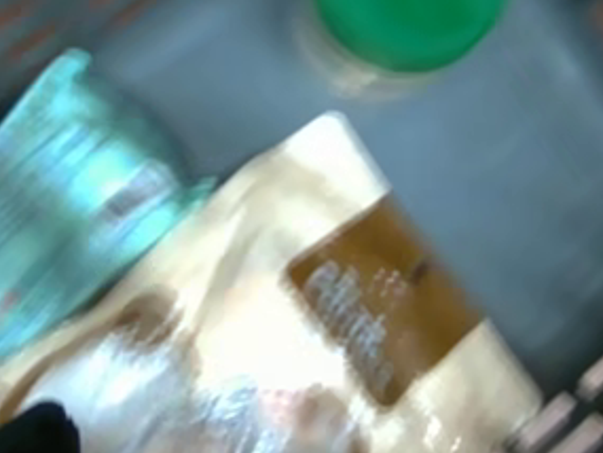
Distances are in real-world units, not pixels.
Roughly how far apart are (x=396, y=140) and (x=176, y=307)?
0.12 meters

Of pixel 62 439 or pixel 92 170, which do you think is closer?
pixel 62 439

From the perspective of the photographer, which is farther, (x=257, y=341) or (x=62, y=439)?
(x=257, y=341)

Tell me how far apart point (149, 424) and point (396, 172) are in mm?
143

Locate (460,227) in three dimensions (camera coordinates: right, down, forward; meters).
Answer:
(0.071, 0.000, 0.302)

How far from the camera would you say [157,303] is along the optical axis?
0.890ft

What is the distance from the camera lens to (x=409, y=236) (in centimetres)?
29.6

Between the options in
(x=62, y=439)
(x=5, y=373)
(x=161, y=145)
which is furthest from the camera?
(x=161, y=145)

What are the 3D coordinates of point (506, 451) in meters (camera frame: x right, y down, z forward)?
(0.086, 0.094, 0.283)

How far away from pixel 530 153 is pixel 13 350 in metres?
0.23

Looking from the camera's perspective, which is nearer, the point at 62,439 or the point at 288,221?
the point at 62,439

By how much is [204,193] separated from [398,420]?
0.398 ft

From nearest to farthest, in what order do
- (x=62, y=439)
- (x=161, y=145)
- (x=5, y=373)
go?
1. (x=62, y=439)
2. (x=5, y=373)
3. (x=161, y=145)

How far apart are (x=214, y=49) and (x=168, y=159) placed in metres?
0.05

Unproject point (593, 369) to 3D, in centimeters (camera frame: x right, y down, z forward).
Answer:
(12.6, 6.2, 28.9)

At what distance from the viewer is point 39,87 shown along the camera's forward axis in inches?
10.44

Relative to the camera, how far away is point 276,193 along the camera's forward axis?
0.921 feet

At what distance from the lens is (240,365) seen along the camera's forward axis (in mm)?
273

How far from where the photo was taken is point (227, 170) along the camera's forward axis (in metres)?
0.29

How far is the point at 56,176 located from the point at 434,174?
155 millimetres

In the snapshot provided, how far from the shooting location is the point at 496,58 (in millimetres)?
303

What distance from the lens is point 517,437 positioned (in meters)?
0.29

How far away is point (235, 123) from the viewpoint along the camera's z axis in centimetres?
29.3
